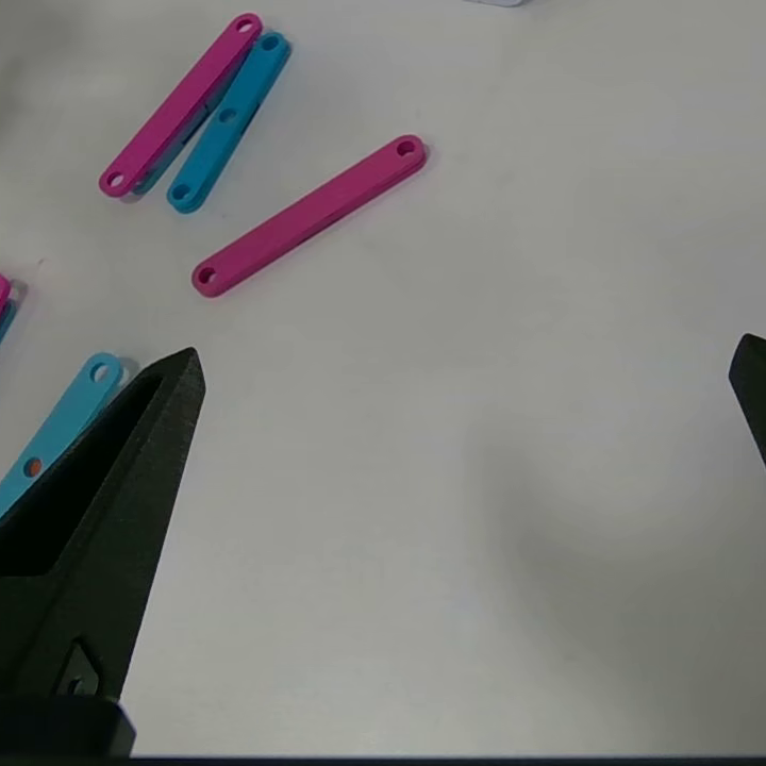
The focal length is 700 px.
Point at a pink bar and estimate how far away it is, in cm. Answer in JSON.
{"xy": [364, 182], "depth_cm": 32.6}
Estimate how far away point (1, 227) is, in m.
0.381
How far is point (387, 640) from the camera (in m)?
0.253
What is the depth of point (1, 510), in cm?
29.8
